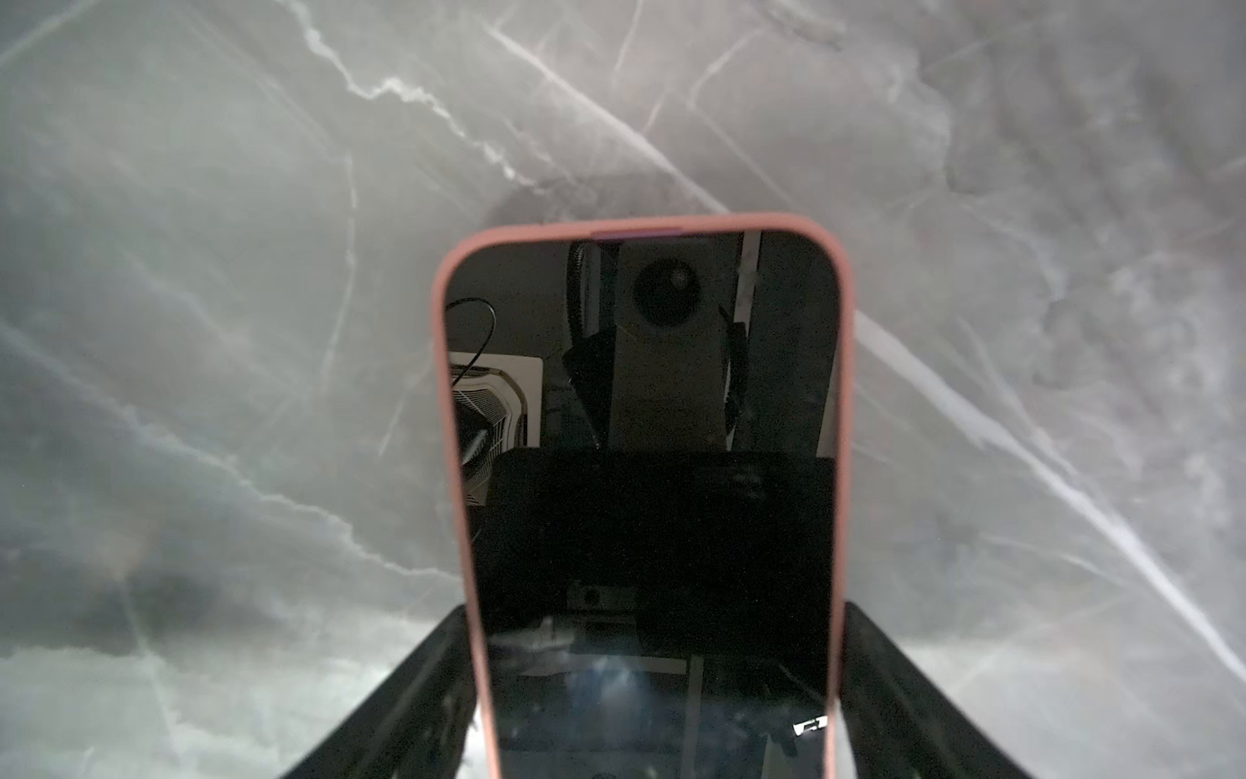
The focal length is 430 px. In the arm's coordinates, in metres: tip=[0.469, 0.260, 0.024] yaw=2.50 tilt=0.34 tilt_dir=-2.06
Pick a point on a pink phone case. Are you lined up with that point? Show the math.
Pink phone case: at (446, 403)
Spot straight below the gripper: (644, 624)
Gap right in the image ≈ -0.038 m
Gap up in the image ≈ 0.047 m
Image right, in the arm's axes = (cos(yaw), sin(yaw)) = (cos(2.50), sin(2.50)) = (-0.801, 0.598)
Image up, in the arm's axes = (-sin(yaw), cos(yaw)) = (-0.598, -0.801)
Move = gap right * image right + gap up * image up = -0.038 * (-0.801, 0.598) + 0.047 * (-0.598, -0.801) = (0.002, -0.060) m
Goal = tip + move = (0.469, 0.260) + (0.002, -0.060) = (0.471, 0.200) m
Length of the move = sqrt(0.002^2 + (-0.060)^2) = 0.060 m
Lined up (within 0.02 m)? 0.060 >= 0.02, so no
